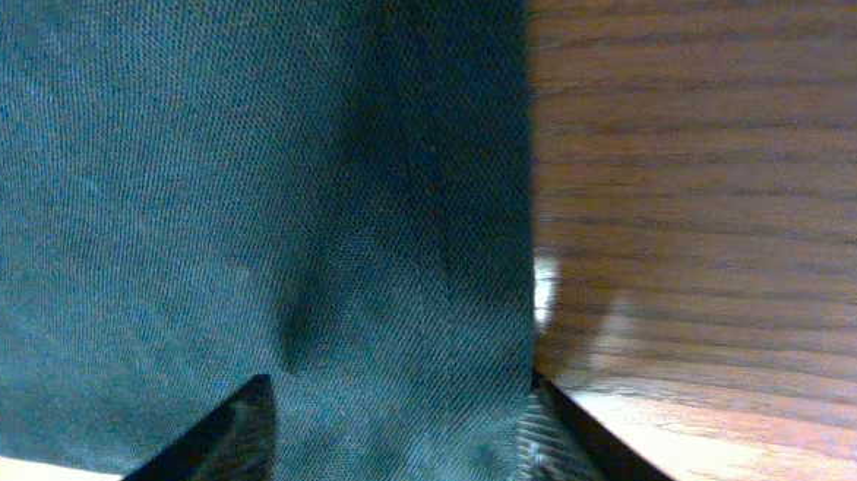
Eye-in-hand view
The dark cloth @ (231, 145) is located 0.060 metres from the end effector's fingertips.
